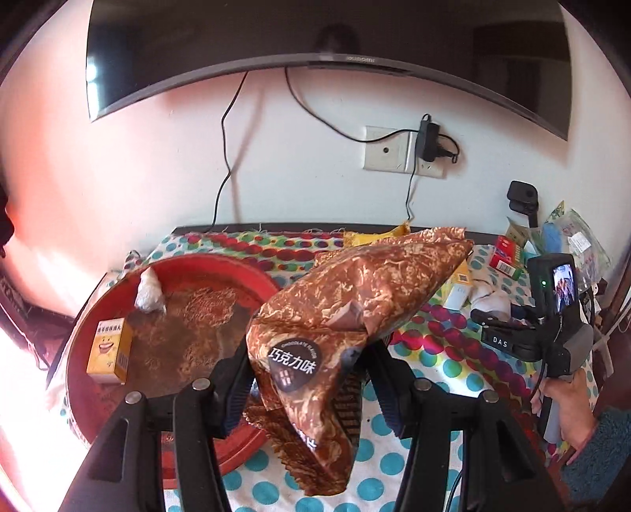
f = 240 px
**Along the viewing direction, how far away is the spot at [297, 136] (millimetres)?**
around 391mm

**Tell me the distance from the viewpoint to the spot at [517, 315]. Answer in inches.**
around 9.8in

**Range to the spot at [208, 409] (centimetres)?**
around 6.4cm

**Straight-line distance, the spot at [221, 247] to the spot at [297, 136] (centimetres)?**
around 24.9cm

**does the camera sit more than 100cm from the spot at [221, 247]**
no

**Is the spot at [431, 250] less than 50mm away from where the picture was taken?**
no

